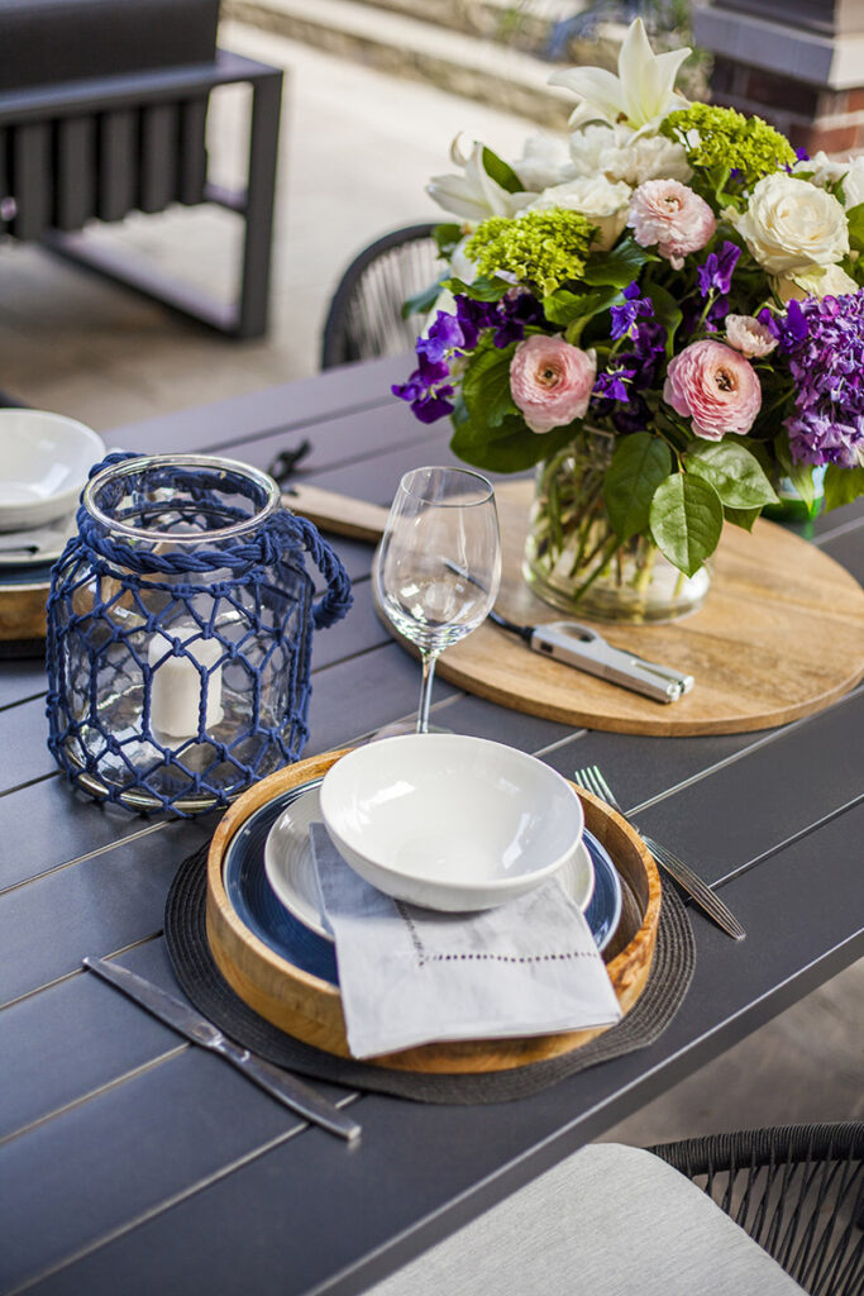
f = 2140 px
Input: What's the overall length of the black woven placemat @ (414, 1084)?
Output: 0.34 m
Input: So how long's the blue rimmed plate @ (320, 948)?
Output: 0.28 m
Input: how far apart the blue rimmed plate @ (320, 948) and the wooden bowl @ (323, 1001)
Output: 0.07 m
